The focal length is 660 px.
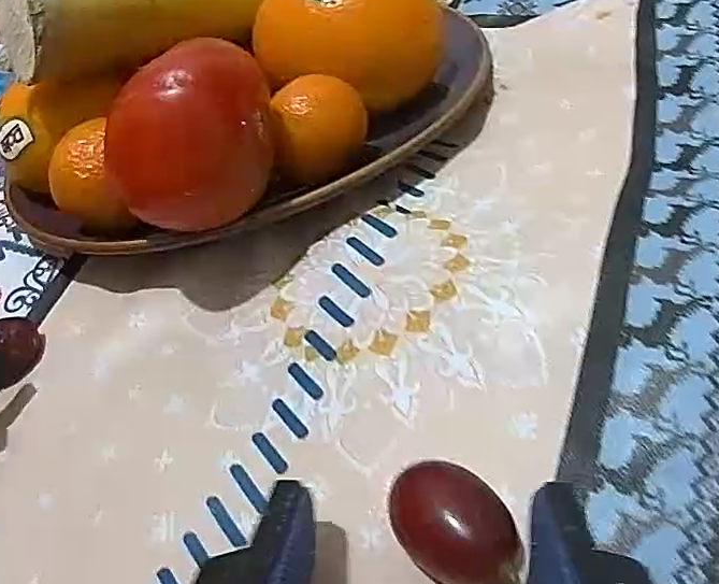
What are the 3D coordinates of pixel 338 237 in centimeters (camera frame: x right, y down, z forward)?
(-0.6, -1.6, 18.9)

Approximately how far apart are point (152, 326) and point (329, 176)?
0.07 m

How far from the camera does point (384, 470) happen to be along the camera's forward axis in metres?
0.14

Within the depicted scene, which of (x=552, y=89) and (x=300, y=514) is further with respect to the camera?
(x=552, y=89)

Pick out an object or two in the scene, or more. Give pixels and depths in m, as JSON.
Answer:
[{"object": "brown plate", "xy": [435, 102], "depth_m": 0.216}, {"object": "red tomato", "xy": [190, 133], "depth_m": 0.155}]

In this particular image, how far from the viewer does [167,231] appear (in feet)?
0.61

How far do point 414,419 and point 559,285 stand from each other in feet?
0.15

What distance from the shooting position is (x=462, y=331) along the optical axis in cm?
15.4

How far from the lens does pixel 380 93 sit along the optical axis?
0.21m

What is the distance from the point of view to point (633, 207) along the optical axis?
160mm

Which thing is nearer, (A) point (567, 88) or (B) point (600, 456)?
(B) point (600, 456)

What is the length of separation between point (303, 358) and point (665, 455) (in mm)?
88

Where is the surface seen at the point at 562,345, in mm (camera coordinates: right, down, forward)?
(45, 12, 142)

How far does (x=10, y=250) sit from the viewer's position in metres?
0.23

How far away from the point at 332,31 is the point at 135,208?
3.29 inches

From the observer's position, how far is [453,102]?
20.9 centimetres

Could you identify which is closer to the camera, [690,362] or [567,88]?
[690,362]

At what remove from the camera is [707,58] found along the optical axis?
179 millimetres
